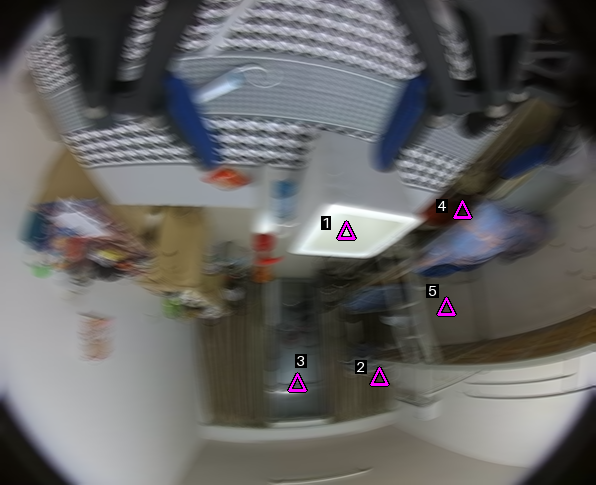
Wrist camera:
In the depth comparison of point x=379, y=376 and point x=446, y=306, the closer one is point x=446, y=306.
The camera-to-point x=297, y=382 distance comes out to 3.3m.
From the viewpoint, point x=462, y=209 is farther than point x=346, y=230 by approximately 1.1m.
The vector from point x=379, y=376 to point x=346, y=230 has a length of 3.6m.
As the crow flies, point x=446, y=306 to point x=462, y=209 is 1.5m.
